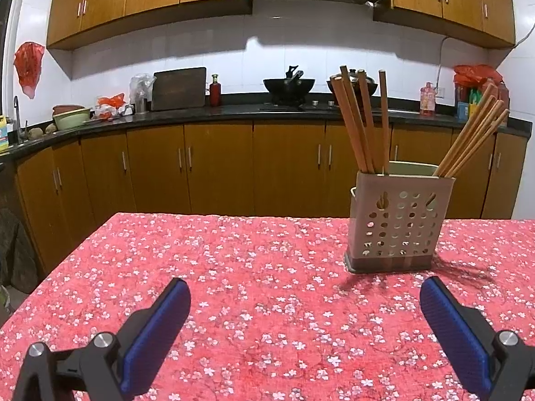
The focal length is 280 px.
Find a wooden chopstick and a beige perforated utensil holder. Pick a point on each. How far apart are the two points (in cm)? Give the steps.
Wooden chopstick: pixel (336, 80), depth ≈ 25.1 cm
Beige perforated utensil holder: pixel (397, 211), depth ≈ 34.4 cm
Offset in the image plane ≈ 15.6 cm
Depth offset = 34.4 - 25.1 = 9.3 cm
Straight-line distance = √(offset in the image plane² + depth offset²) = √(15.6² + 9.3²) = 18.2 cm
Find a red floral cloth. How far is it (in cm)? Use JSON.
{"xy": [308, 369], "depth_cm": 22.9}
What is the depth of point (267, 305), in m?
0.311
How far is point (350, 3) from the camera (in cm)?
166.6
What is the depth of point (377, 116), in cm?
145.4
